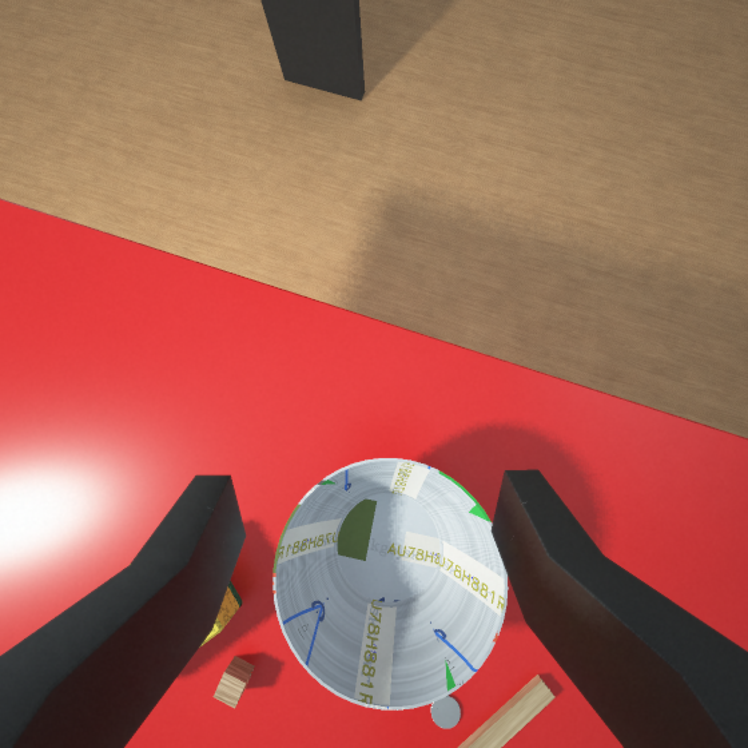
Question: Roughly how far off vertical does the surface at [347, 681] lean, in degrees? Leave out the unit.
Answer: 23

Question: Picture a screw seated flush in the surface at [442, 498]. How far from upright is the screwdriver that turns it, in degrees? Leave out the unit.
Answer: 59

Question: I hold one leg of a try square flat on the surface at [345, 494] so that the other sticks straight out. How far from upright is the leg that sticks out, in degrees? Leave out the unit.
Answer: 58

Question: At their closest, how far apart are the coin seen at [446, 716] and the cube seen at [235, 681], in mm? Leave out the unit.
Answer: 147

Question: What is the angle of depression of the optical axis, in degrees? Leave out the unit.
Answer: 82

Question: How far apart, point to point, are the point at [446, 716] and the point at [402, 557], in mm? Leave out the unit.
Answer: 126

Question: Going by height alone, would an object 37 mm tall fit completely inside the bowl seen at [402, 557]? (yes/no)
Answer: Yes.

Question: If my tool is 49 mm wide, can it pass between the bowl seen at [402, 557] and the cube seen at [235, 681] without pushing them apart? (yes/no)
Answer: Yes.

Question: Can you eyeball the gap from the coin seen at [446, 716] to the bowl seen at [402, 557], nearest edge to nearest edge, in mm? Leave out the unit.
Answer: 69

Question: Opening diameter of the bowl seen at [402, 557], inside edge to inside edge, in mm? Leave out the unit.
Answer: 152

